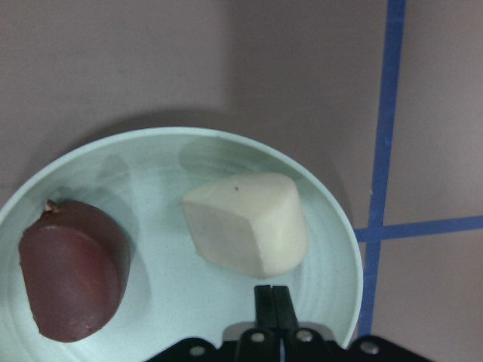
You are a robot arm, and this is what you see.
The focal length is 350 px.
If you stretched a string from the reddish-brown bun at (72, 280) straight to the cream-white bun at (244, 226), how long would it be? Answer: 79 mm
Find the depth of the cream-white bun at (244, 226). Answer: 156 mm
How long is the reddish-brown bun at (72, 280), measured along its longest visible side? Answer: 65 mm
